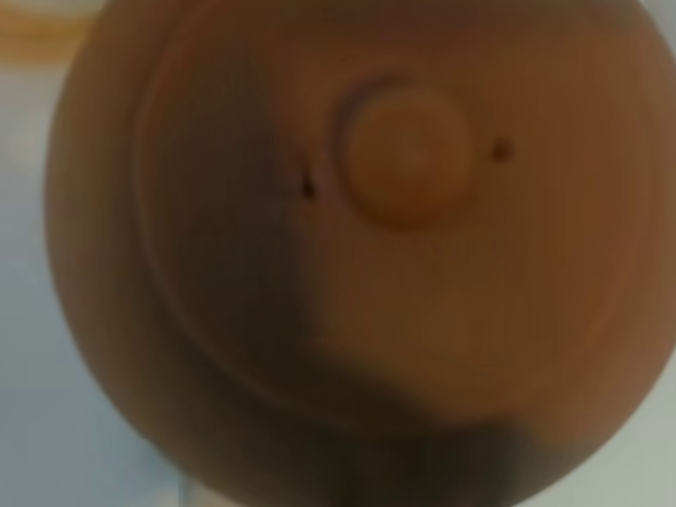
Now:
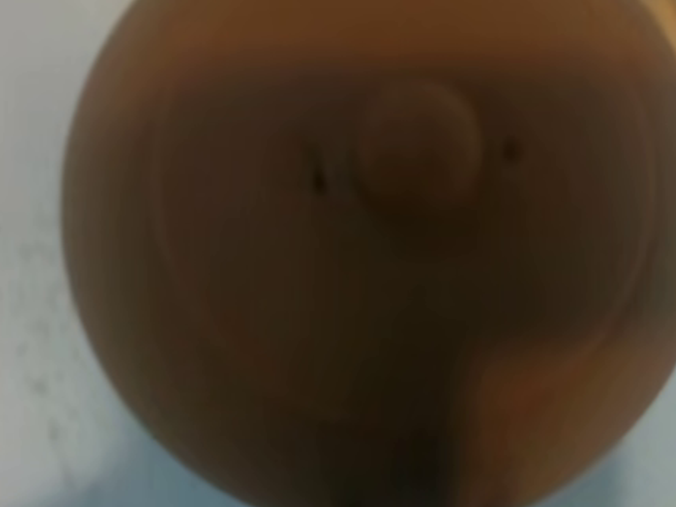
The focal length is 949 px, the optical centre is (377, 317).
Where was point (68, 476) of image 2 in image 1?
out of view
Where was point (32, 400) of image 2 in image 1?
out of view
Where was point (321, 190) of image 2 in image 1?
moved
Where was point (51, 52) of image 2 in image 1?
out of view
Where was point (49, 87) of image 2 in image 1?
out of view
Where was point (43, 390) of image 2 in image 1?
out of view
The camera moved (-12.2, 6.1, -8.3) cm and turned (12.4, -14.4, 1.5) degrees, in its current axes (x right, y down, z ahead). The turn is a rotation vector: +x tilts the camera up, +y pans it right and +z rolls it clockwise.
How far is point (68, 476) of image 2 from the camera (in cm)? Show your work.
In image 1: out of view, so can't triangulate
Depth by eye ≈ 19.5 cm
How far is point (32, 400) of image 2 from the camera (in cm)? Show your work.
In image 1: out of view, so can't triangulate
Depth by eye ≈ 19.2 cm
